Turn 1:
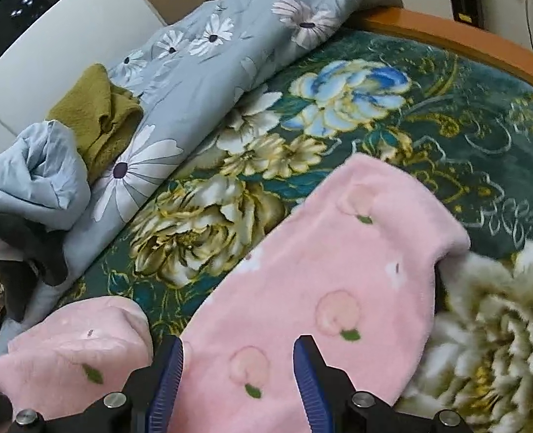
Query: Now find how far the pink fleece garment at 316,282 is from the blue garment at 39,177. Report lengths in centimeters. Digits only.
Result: 44.8
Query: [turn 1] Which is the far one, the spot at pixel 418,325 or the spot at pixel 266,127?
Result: spot at pixel 266,127
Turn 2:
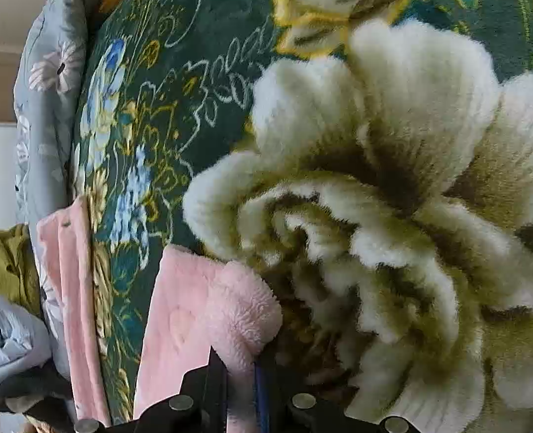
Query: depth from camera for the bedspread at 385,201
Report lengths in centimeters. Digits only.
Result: 12.1
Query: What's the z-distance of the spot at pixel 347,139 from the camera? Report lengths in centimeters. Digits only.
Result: 13.2
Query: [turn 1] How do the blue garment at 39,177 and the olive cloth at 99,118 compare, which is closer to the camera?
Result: blue garment
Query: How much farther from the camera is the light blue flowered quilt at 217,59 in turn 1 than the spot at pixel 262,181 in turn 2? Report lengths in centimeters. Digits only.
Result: 32.2
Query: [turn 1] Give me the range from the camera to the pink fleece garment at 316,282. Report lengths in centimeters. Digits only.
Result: 25.8
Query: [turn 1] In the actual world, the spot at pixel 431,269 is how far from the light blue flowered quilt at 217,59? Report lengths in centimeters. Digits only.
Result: 47.1
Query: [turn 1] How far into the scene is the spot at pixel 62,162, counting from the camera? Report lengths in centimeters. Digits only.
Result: 40.2
